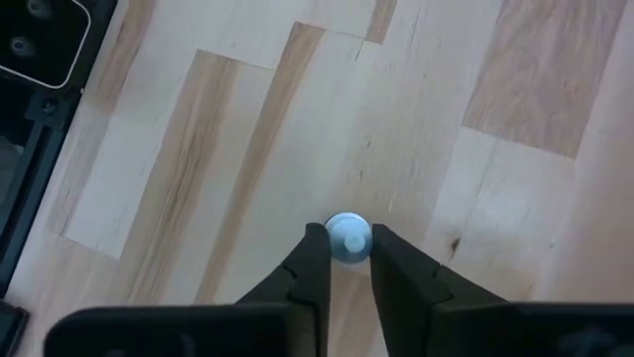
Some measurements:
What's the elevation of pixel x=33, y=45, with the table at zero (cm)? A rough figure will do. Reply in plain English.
It's 3 centimeters up.
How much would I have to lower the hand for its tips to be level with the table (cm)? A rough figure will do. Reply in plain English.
I'd estimate 3 centimeters.
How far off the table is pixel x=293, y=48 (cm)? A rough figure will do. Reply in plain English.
Its height is 0 centimeters.
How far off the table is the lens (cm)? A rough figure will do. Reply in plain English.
It's 14 centimeters up.
